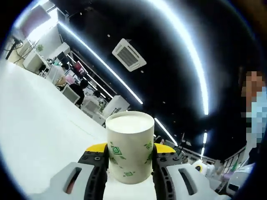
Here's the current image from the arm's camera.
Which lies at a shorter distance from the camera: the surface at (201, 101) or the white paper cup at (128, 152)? white paper cup at (128, 152)
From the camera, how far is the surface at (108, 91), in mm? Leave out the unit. 6286
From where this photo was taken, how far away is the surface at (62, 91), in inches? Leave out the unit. 60.8
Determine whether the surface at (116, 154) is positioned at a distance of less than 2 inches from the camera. no
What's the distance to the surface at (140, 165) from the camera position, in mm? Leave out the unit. 81
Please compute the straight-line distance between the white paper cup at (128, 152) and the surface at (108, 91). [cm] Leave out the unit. 652.8
